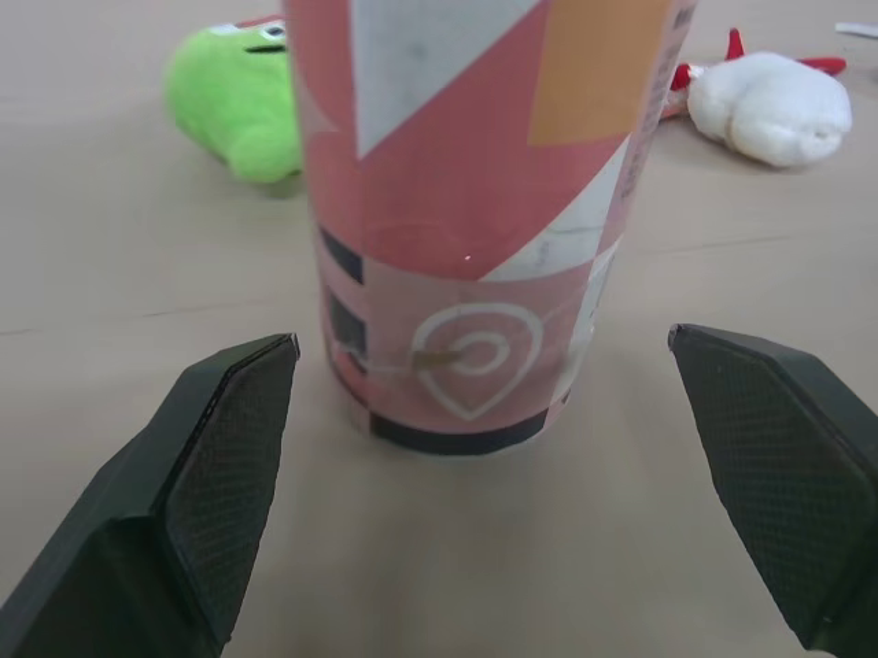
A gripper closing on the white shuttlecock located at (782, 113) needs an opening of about 6.3 cm.
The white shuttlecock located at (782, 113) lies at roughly 21.8 cm from the camera.
